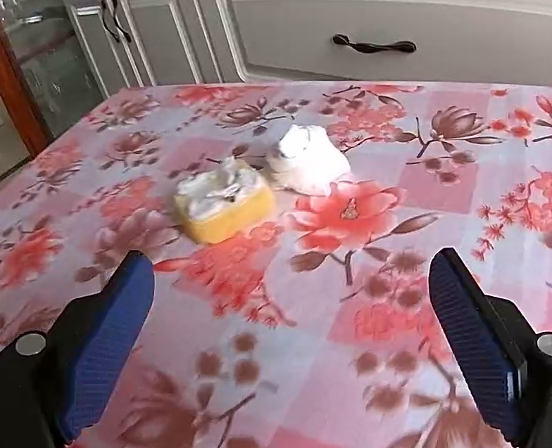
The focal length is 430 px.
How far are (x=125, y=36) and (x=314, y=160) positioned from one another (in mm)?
881

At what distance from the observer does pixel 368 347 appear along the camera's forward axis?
0.22 metres

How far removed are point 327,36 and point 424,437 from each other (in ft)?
1.75

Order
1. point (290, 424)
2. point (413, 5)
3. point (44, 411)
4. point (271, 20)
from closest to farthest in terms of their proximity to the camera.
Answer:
point (44, 411)
point (290, 424)
point (413, 5)
point (271, 20)

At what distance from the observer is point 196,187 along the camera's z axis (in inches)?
12.29

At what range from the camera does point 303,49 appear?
615 millimetres

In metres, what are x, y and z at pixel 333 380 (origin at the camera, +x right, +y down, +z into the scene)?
(0.028, 0.080, 0.207)

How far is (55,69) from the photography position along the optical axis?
137.5 cm

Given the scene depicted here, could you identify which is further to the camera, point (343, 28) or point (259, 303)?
point (343, 28)

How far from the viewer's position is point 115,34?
1.00 metres

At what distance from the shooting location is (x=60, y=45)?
134.8 cm

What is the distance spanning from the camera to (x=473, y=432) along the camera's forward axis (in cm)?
16.6

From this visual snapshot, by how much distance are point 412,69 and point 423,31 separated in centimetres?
5.8

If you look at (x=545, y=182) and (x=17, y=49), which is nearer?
(x=545, y=182)

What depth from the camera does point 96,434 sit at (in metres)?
0.21

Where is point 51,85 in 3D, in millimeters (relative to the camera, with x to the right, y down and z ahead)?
(-835, -475, 1385)

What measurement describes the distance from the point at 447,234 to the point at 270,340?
0.12 meters

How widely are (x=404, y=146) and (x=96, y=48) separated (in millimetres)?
1145

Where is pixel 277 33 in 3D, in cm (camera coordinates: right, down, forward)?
(0.0, -29.4, 62.7)

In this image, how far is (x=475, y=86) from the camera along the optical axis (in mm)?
371

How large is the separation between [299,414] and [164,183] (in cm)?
24.6

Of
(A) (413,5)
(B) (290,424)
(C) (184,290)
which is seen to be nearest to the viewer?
(B) (290,424)

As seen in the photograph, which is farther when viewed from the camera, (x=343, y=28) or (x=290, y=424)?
(x=343, y=28)
